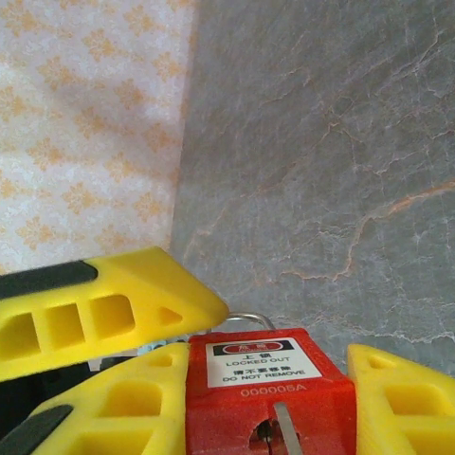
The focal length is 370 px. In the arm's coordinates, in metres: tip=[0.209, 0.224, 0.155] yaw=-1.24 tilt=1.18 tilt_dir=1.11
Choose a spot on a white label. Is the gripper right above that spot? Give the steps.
White label: at (267, 365)
Going straight down, the gripper lands at: (277, 363)
Error right in the picture ≈ 0.007 m, ignoring height (the point only appears left of the landing spot because of the viewpoint)
Error up in the picture ≈ 0.000 m
Picture right, in the arm's axes = (cos(yaw), sin(yaw)) = (cos(-1.24), sin(-1.24)) = (0.325, -0.946)
Picture up, in the arm's axes = (-sin(yaw), cos(yaw)) = (0.946, 0.325)
Move = error right × picture right + error up × picture up = 0.007 × (0.325, -0.946) + 0.000 × (0.946, 0.325) = (0.002, -0.007) m
New position = tip + move = (0.209, 0.224) + (0.002, -0.007) = (0.211, 0.217) m
Length of the move = √(0.002² + (-0.007)²) = 0.007 m
Lined up (within 0.02 m)? 0.007 < 0.02, so yes
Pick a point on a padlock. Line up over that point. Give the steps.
Padlock: at (267, 408)
Going straight down, the gripper lands at: (277, 363)
Error right in the picture ≈ 0.018 m, ignoring height (the point only appears left of the landing spot because of the viewpoint)
Error up in the picture ≈ -0.007 m
Picture right, in the arm's axes = (cos(yaw), sin(yaw)) = (cos(-1.24), sin(-1.24)) = (0.325, -0.946)
Picture up, in the arm's axes = (-sin(yaw), cos(yaw)) = (0.946, 0.325)
Move = error right × picture right + error up × picture up = 0.018 × (0.325, -0.946) + (-0.007) × (0.946, 0.325) = (-0.001, -0.019) m
New position = tip + move = (0.209, 0.224) + (-0.001, -0.019) = (0.208, 0.205) m
Length of the move = √((-0.001)² + (-0.019)²) = 0.019 m
Already lined up (within 0.02 m)? 0.019 < 0.02, so yes
